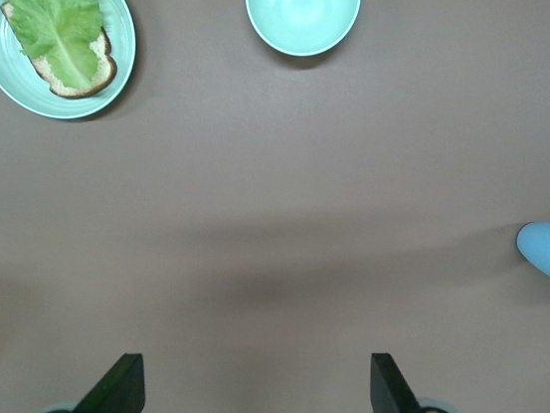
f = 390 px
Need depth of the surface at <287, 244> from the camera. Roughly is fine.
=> 56 cm
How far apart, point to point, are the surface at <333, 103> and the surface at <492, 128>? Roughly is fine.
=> 22 cm
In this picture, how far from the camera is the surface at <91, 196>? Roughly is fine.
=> 55 cm
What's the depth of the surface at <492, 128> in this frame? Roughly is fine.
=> 52 cm
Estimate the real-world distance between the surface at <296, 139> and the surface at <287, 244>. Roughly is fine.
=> 15 cm
